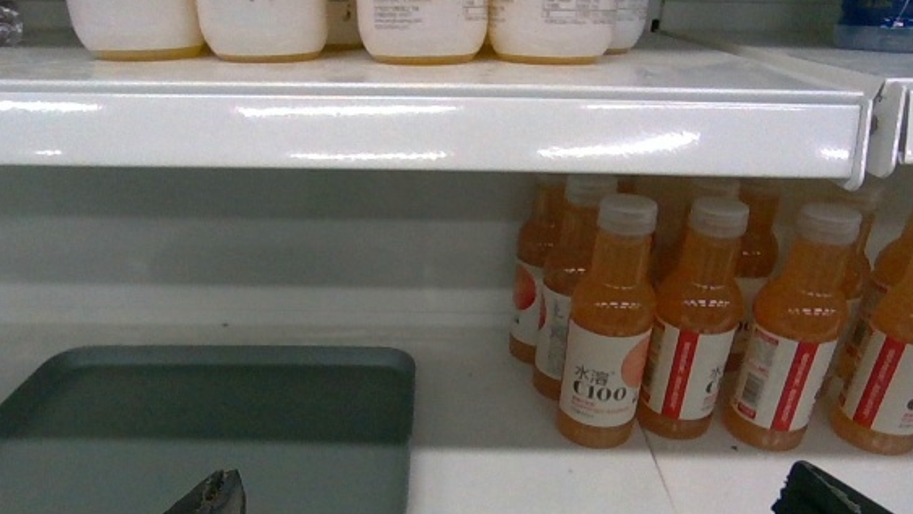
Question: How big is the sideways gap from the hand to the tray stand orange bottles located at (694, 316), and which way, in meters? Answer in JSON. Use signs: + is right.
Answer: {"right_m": 0.173}

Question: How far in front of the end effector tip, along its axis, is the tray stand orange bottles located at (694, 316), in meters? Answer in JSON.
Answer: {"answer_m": 0.356}

